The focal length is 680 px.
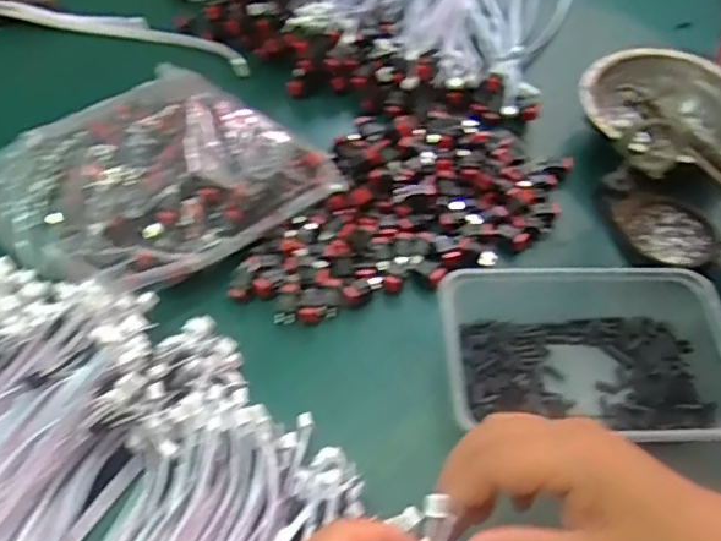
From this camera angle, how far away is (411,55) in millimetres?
551

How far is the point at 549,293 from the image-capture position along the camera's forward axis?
42.8cm

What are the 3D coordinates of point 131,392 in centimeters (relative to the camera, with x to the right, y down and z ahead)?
(-11.3, 6.0, 33.5)

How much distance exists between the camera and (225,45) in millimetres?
588

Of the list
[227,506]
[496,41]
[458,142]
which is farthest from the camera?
[496,41]

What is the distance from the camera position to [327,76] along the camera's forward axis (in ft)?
1.849

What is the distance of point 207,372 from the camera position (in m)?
0.392

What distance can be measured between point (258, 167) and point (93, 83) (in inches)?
9.51

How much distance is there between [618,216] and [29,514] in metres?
0.407

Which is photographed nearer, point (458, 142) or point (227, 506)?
point (227, 506)

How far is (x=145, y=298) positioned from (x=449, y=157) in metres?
0.236

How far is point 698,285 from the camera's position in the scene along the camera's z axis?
407mm

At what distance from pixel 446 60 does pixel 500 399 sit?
0.293m

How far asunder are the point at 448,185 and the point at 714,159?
16.8cm

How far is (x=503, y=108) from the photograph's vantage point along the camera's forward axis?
556 mm

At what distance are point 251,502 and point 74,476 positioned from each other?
9.6cm

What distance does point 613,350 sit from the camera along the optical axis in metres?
0.422

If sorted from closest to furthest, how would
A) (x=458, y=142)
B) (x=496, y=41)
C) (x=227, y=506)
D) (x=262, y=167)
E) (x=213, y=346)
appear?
(x=227, y=506), (x=213, y=346), (x=262, y=167), (x=458, y=142), (x=496, y=41)

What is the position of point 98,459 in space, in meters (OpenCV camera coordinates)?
(-0.140, 0.101, 0.360)

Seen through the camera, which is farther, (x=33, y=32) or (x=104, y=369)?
(x=33, y=32)

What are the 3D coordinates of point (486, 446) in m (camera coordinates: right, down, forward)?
(0.051, 0.071, 0.275)

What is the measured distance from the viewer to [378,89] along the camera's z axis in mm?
551

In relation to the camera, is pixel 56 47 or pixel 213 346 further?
pixel 56 47
